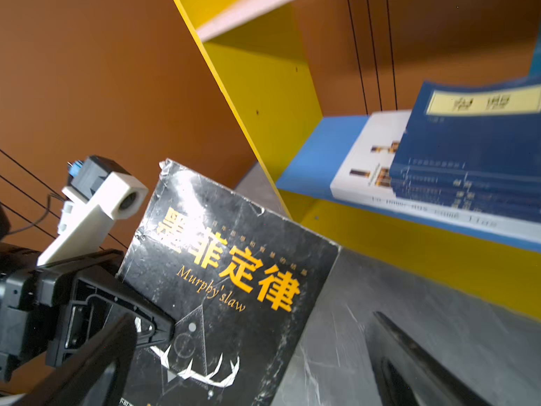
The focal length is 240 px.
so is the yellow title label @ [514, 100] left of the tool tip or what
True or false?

false

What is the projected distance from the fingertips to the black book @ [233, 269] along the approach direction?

about 7.3 centimetres

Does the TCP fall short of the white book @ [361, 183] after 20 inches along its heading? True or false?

false

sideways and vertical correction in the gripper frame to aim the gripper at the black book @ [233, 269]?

1.1 centimetres to the left; 4.4 centimetres down

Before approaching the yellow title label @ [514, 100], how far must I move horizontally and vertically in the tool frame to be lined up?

27.9 centimetres to the right; 5.5 centimetres up

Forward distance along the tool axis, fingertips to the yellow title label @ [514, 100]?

about 19.3 centimetres

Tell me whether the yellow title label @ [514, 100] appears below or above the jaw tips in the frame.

above

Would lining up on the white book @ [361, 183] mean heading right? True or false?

true

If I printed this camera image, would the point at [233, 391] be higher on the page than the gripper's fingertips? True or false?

false

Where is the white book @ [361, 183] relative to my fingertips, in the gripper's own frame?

16.0 centimetres to the right; 5.4 centimetres down; 23.6 centimetres forward

